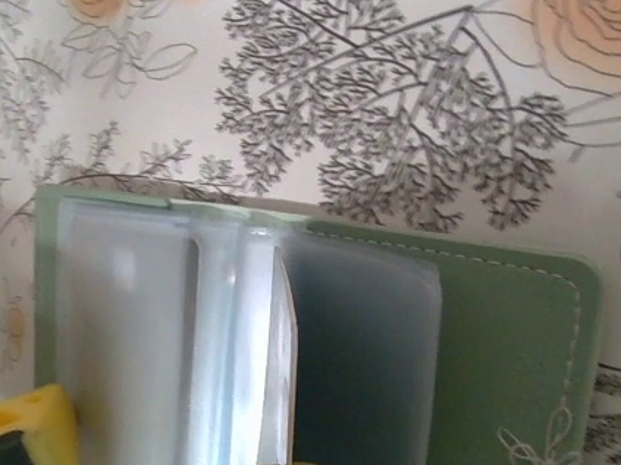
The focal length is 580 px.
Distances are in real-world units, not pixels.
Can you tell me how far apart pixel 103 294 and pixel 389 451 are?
0.316 ft

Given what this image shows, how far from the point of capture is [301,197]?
127 millimetres

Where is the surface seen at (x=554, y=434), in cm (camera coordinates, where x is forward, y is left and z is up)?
(9.5, -4.1, -3.4)

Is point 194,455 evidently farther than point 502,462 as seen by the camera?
Yes

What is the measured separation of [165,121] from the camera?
0.507 feet

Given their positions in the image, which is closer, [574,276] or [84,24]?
[574,276]

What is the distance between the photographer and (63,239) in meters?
0.176

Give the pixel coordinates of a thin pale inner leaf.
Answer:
(281, 346)

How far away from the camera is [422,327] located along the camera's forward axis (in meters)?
0.104

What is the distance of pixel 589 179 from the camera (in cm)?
9.4

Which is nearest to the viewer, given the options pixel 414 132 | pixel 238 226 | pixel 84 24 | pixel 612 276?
pixel 612 276

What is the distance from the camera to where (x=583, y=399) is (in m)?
0.093

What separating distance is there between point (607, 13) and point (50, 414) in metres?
0.149

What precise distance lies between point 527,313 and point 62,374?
14.5cm

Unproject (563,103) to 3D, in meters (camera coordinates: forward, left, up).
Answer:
(0.097, -0.041, 0.021)

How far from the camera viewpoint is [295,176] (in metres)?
0.129

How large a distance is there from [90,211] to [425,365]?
11.1cm

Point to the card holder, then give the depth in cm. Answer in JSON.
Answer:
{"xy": [494, 346], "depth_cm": 10.0}

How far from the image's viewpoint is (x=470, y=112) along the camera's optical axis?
10.6cm
